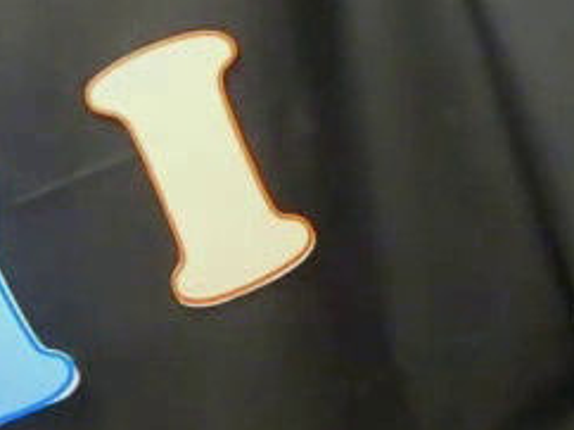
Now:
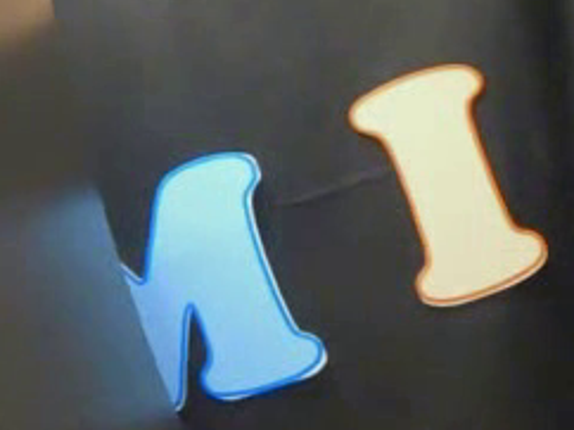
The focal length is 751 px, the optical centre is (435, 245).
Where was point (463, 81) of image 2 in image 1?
[214, 50]
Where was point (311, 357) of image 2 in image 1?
[62, 376]
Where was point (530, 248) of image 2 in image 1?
[296, 234]
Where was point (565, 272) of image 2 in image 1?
[337, 258]
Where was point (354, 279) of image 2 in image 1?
[100, 283]
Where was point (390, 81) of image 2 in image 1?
[130, 54]
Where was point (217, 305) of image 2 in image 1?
out of view
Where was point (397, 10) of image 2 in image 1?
out of view
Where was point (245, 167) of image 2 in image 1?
out of view
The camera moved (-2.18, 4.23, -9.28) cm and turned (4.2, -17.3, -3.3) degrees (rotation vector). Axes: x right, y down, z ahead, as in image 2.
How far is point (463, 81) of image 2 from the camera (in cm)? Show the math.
In image 1: (214, 50)
Lens distortion: too large to triangulate
Depth: about 90.7 cm
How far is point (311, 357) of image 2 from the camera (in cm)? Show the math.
In image 1: (62, 376)
Lens distortion: too large to triangulate
Depth: about 83.1 cm
